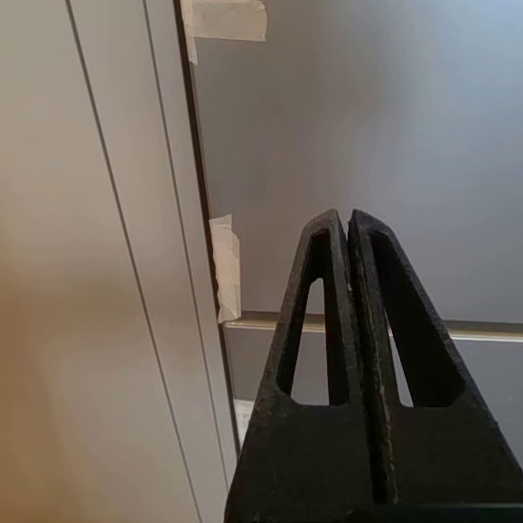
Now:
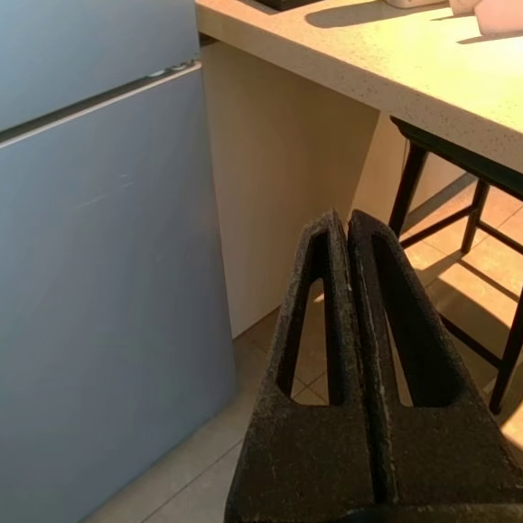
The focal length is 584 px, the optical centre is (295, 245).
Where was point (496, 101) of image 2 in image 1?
out of view
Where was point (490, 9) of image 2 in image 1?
out of view
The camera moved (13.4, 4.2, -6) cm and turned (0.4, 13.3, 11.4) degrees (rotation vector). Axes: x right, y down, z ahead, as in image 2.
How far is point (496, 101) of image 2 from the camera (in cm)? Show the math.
Same point in image 1: out of view, so can't triangulate
Depth by eye ~ 57.0 cm
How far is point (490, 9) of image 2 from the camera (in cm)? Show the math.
Same point in image 1: out of view, so can't triangulate
Depth by eye ~ 66.6 cm
